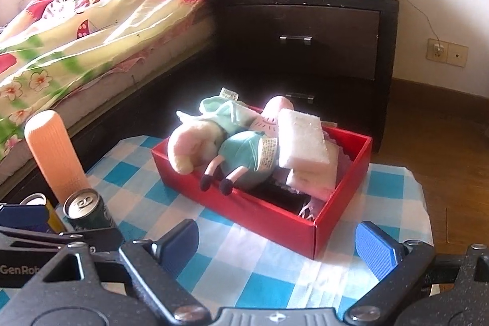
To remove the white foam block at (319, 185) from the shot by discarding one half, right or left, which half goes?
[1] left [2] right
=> [2] right
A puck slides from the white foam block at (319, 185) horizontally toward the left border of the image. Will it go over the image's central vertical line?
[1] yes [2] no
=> [1] yes
